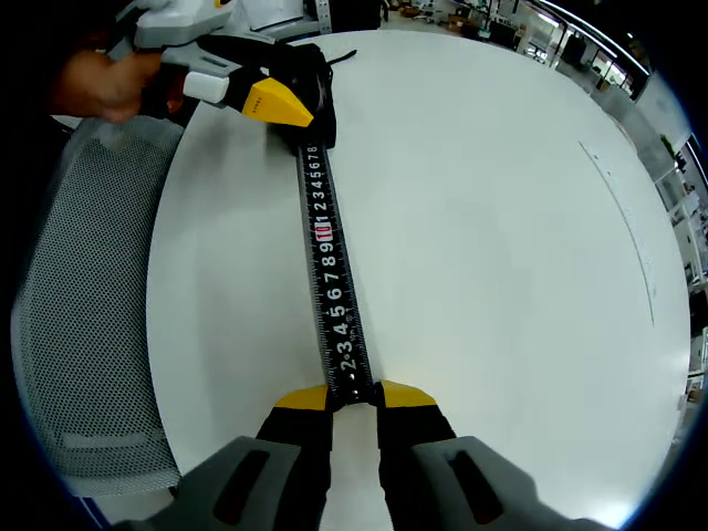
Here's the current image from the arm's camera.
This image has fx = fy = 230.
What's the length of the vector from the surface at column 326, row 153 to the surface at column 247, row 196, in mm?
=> Roughly 73 mm in a straight line.
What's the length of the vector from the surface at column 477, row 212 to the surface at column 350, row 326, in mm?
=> Roughly 124 mm in a straight line.
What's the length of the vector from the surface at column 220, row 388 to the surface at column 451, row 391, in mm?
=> Roughly 151 mm in a straight line.
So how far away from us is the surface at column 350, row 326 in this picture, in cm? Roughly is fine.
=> Roughly 12 cm from the viewpoint.
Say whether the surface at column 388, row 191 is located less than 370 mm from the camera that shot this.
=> Yep.
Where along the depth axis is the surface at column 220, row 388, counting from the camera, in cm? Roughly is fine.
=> Roughly 13 cm from the viewpoint.
